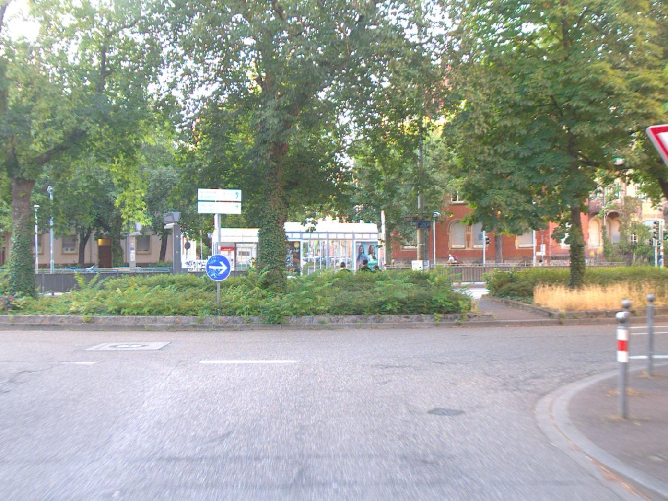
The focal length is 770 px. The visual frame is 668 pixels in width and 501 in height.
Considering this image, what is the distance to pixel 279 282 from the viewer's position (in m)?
19.4

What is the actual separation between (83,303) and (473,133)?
34.1 feet

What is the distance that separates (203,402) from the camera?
806 centimetres

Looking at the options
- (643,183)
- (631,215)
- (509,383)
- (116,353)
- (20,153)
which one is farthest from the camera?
(631,215)

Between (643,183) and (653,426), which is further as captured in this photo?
(643,183)

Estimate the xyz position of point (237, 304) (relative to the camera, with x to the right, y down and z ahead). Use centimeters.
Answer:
(-224, 118, 1782)

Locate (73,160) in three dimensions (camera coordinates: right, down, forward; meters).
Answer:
(-7.66, -2.53, 22.69)

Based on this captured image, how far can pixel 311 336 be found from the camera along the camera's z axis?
15020 mm

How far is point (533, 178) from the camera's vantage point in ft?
66.3

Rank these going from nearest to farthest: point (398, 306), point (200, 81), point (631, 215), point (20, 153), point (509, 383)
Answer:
point (509, 383) → point (398, 306) → point (20, 153) → point (200, 81) → point (631, 215)

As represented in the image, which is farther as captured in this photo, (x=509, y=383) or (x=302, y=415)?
(x=509, y=383)

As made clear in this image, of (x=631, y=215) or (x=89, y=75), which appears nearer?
(x=89, y=75)

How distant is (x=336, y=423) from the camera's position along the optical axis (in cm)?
698

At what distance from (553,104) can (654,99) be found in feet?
12.8

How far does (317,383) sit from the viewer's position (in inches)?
363

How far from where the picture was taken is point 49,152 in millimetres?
20693

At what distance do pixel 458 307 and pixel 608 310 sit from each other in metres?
3.83

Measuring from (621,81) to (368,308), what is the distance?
26.1ft

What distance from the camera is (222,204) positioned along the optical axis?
18.0 meters

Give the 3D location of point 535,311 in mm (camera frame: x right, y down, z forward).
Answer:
(5162, 1488, 19864)

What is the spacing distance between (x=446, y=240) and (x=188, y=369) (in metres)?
63.9

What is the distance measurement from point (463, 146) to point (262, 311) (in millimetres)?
6333

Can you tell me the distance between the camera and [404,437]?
260 inches
